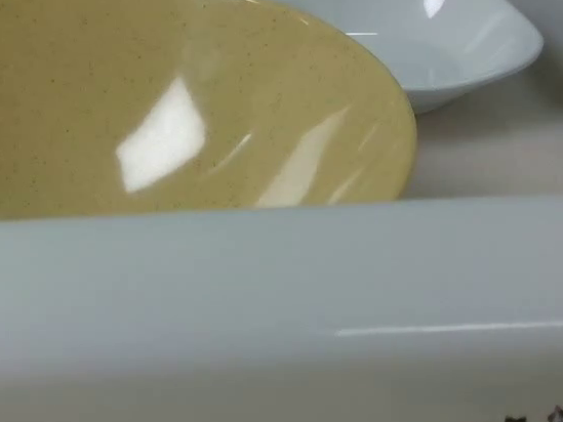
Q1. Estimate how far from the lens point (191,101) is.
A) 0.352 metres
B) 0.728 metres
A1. A

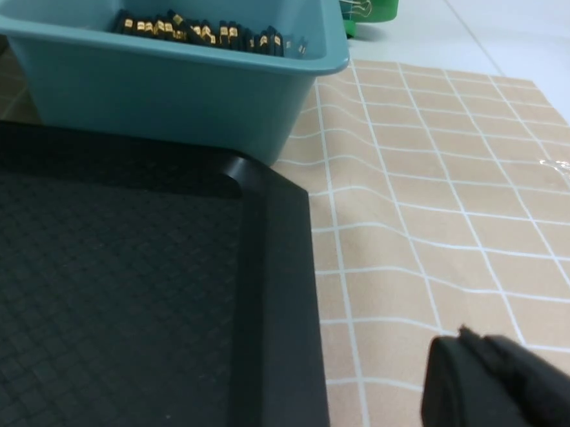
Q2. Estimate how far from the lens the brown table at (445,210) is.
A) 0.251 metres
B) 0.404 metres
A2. B

